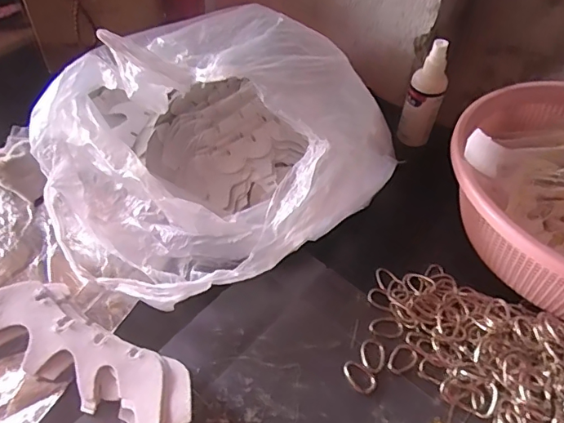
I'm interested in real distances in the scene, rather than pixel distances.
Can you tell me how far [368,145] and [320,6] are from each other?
283 millimetres

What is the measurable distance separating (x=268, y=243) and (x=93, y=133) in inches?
8.93

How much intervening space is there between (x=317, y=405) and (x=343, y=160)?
0.676 feet

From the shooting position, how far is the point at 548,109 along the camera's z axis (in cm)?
54.5

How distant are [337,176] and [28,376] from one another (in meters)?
0.311

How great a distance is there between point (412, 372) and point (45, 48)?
2.183 feet

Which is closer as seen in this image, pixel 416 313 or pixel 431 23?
pixel 416 313

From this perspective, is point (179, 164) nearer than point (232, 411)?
No

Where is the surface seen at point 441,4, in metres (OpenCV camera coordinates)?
(0.180, -0.236, 0.571)

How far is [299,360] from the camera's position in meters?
0.434

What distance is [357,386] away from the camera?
16.56 inches

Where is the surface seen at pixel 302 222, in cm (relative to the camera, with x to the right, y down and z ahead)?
(1.7, 0.9, 43.4)

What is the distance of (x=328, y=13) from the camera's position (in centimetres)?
67.2

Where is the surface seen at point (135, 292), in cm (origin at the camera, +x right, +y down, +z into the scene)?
(-13.6, 7.5, 45.0)

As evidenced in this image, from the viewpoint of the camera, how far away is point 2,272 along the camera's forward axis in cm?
47.6

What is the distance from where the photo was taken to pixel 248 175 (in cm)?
53.9

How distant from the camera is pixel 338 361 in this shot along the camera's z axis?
1.426 ft

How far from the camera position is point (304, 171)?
0.443 meters

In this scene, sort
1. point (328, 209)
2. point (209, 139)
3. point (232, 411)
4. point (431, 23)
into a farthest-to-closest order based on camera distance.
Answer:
point (431, 23), point (209, 139), point (328, 209), point (232, 411)

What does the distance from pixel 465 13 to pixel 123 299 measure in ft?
1.807

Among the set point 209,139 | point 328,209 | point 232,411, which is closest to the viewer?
point 232,411

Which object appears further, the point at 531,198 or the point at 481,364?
the point at 531,198

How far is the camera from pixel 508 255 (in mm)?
477
